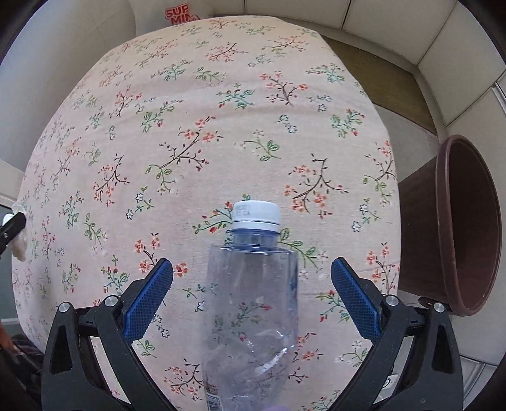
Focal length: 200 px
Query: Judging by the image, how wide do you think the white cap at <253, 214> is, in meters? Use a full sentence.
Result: To fit around the white cap at <253, 214>, the fingers should spread 0.017 meters.
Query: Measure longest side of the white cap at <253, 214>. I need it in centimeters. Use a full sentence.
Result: The estimate for the length of the white cap at <253, 214> is 3.0 centimeters.
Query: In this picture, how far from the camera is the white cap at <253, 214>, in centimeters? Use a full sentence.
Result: The range from the camera to the white cap at <253, 214> is 11.5 centimeters.
